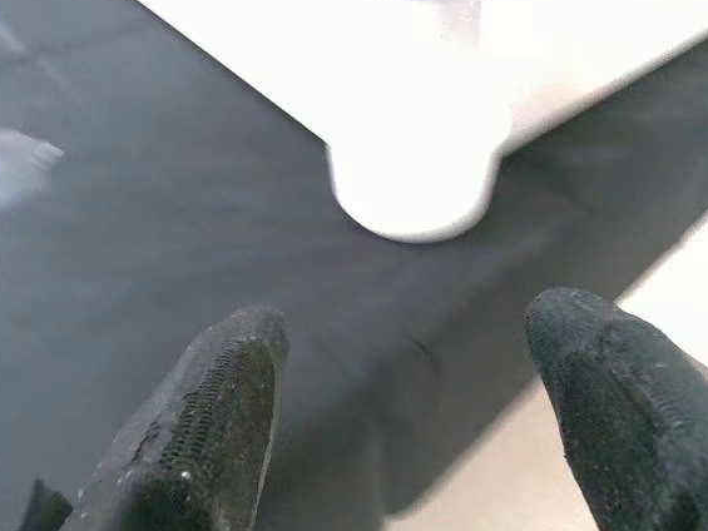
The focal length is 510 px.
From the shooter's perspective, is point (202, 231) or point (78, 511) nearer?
point (78, 511)

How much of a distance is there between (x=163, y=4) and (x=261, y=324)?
0.293m

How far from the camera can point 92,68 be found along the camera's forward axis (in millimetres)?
280

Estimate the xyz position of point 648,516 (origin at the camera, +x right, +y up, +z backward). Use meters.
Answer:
(0.037, -0.031, -0.062)

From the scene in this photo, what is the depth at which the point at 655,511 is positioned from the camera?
0.060m

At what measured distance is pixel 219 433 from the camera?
0.068m

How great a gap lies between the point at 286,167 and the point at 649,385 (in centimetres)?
18.4

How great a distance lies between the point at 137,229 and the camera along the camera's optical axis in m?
0.201

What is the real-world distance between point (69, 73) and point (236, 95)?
9.5cm

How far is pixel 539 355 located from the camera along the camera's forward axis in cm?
9.2

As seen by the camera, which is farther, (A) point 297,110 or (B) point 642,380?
(A) point 297,110

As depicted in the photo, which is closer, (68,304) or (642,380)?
(642,380)

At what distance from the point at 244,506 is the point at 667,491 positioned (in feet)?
0.179

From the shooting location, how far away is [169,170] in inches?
8.78

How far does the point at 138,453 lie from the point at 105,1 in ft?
1.198

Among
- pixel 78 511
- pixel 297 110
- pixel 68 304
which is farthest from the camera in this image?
pixel 297 110

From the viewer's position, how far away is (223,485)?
66 mm

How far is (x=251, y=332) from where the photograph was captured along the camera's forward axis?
8.6 centimetres

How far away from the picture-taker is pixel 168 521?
0.195ft

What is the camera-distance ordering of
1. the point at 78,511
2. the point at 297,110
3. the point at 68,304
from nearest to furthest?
the point at 78,511
the point at 68,304
the point at 297,110

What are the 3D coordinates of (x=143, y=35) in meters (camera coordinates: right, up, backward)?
(-0.124, 0.136, -0.304)

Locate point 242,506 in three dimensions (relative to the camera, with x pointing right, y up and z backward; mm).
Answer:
(-15, -33, -71)

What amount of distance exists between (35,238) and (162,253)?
4.9 cm
